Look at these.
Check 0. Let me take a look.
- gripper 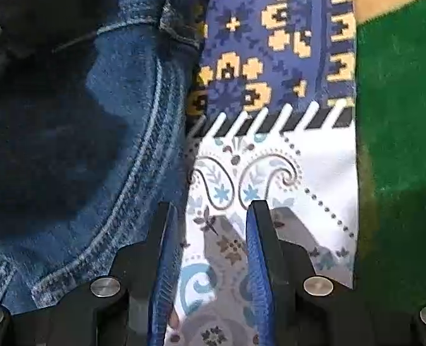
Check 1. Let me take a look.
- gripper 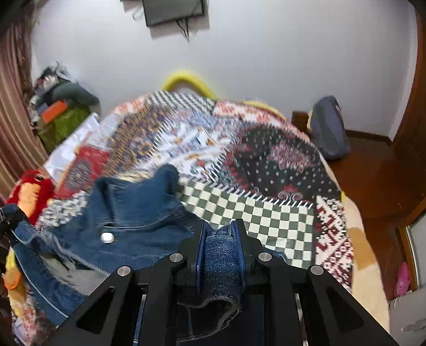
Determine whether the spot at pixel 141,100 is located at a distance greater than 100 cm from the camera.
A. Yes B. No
B
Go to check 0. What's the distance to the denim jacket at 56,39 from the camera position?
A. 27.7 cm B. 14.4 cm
B
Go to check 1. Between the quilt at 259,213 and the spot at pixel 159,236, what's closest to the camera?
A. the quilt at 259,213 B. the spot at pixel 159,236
B
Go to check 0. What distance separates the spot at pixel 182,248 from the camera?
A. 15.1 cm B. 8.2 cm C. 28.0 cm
A
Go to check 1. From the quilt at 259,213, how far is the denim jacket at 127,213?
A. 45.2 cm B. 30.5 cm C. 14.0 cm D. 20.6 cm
D
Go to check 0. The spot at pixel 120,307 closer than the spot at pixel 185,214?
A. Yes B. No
A
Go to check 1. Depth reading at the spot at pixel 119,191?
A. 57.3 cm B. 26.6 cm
B
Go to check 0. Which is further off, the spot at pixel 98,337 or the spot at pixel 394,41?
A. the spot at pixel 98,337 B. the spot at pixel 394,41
B
